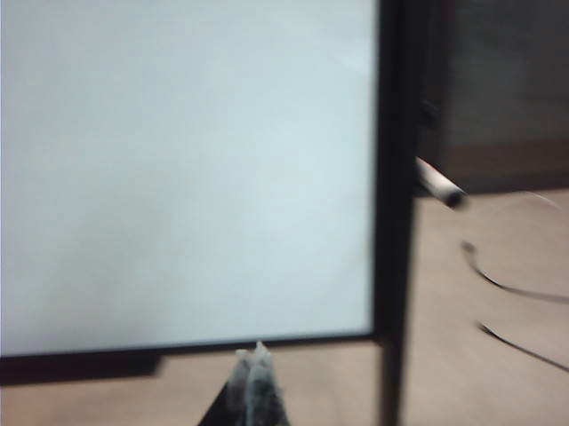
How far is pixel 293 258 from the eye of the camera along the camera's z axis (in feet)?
1.227

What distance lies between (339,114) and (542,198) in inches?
82.55

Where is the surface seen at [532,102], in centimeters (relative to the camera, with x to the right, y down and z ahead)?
(112.3, -50.5, 187.4)

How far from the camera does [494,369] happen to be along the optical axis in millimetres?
1148

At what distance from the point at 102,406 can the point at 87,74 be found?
1109 mm

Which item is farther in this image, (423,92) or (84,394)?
(84,394)

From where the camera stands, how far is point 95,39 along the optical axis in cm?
28.3

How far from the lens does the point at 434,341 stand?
1.252m

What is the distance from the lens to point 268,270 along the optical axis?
379 mm

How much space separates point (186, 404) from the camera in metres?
1.111

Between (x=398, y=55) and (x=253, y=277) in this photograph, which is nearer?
(x=398, y=55)

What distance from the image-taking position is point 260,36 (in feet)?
0.939

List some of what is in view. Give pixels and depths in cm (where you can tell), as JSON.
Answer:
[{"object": "pen", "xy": [437, 184], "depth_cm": 30.4}, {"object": "cable", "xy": [492, 281]}]

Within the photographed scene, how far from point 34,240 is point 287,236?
222mm

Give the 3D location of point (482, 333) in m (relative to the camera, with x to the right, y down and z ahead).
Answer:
(0.601, 0.380, 1.269)

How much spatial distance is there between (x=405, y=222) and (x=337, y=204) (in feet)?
0.196

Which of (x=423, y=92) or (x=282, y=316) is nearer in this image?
(x=423, y=92)

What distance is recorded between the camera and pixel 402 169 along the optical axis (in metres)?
0.323
